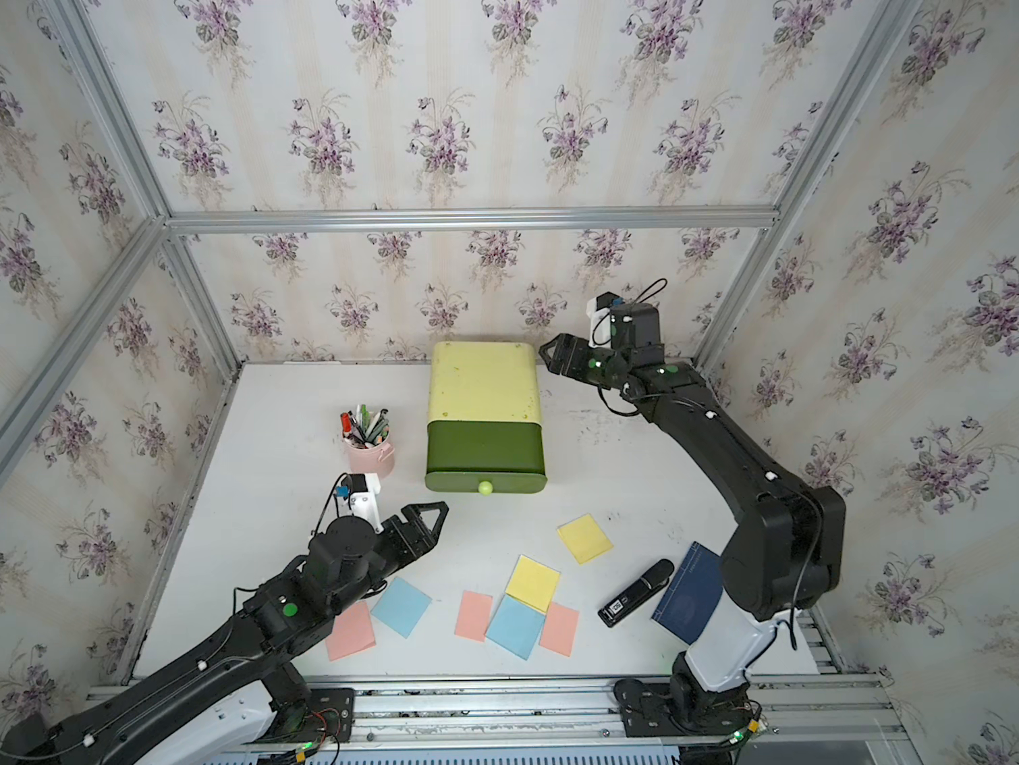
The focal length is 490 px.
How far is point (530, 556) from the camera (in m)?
0.912
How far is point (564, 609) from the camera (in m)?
0.861
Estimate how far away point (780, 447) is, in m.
1.031
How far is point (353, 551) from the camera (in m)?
0.545
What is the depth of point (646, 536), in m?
0.941
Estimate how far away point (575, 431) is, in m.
1.108
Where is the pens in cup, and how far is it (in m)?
(360, 427), 0.984 m
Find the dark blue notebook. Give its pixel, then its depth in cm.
(689, 599), 85.5 cm
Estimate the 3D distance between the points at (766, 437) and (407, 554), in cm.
85.3
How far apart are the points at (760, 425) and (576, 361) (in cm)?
56.9
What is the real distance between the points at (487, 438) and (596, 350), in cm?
23.9
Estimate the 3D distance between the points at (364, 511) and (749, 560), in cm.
45.9
